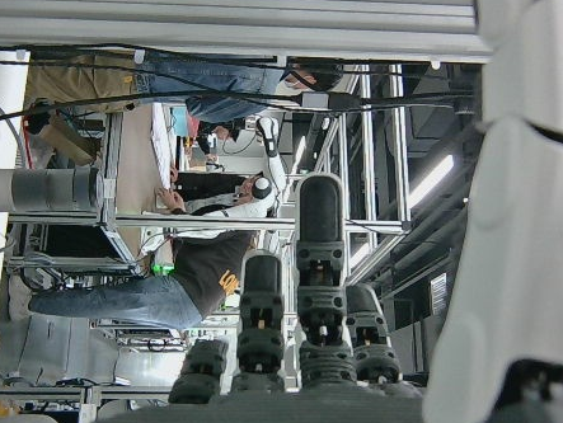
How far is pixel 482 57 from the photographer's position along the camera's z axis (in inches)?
22.06

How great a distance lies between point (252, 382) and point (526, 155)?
0.153 metres

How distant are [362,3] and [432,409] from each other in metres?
0.516

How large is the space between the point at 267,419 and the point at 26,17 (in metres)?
0.517

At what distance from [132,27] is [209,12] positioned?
2.71 inches

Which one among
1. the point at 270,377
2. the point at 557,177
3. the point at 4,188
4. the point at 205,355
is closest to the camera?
the point at 557,177

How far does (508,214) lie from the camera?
76mm

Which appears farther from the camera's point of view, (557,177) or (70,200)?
(70,200)

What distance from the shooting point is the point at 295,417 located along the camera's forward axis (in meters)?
0.095

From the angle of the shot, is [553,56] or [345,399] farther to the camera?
[345,399]

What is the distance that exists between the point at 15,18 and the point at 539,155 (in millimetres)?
537

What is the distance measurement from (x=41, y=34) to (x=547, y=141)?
20.74 inches

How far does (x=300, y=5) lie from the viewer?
53.9 centimetres

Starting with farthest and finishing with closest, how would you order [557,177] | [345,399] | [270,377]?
[270,377], [345,399], [557,177]

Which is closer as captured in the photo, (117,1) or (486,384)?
(486,384)

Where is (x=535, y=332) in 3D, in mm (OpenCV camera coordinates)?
(31, 15, 72)

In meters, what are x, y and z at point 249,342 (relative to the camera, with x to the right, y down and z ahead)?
(-0.012, 0.048, 0.216)

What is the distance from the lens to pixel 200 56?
0.575 m

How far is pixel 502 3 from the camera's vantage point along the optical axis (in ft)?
0.277

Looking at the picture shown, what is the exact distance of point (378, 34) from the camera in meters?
0.545

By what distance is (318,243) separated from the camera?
0.226 meters

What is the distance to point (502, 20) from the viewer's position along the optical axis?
8.4cm

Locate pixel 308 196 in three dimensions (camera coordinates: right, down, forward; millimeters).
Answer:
(11, -6, 242)
